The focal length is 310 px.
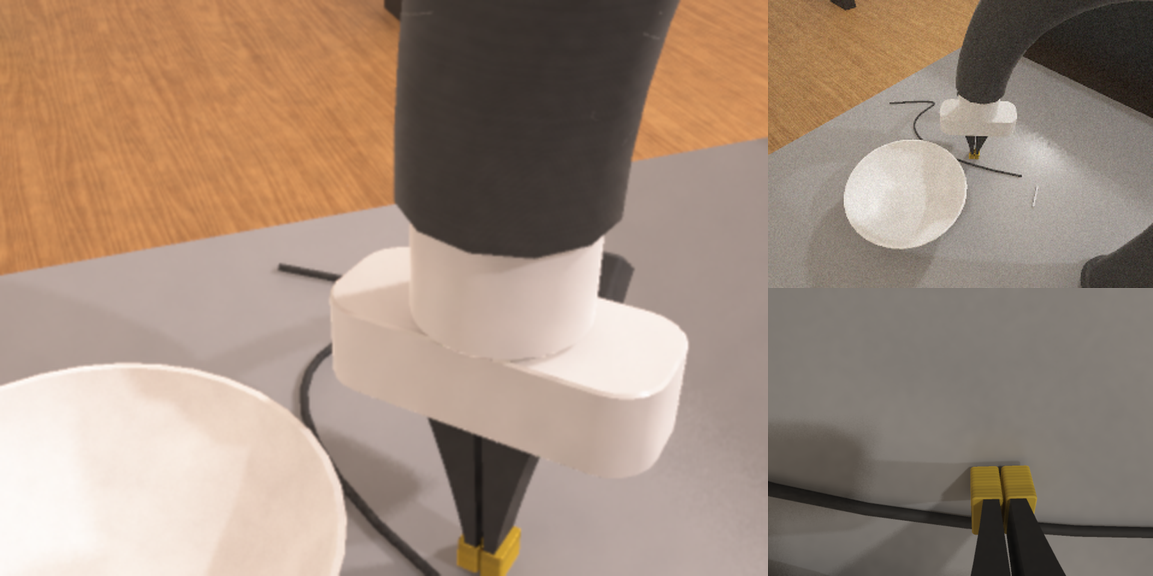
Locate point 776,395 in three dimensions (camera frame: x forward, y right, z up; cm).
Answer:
(8.9, -5.3, 1.1)

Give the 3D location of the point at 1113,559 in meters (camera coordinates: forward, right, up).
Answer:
(0.163, 0.079, -0.066)

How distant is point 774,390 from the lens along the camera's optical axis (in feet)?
0.29

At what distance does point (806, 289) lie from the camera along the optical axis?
0.07 meters

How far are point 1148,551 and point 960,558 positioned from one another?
96mm

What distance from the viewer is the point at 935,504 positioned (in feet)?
0.41

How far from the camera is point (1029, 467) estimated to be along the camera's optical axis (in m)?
0.12

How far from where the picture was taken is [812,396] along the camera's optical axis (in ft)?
0.30

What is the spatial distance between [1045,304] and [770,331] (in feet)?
0.22

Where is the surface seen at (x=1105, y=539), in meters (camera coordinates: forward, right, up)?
(0.150, 0.069, -0.052)

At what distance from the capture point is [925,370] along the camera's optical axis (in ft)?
0.28

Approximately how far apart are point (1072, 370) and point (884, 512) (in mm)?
84

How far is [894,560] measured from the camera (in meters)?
0.15

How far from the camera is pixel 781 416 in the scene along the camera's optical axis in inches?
3.70

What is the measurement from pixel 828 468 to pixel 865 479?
1.3 centimetres

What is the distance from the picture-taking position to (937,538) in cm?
14.1

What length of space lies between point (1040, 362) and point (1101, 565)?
13.0 centimetres
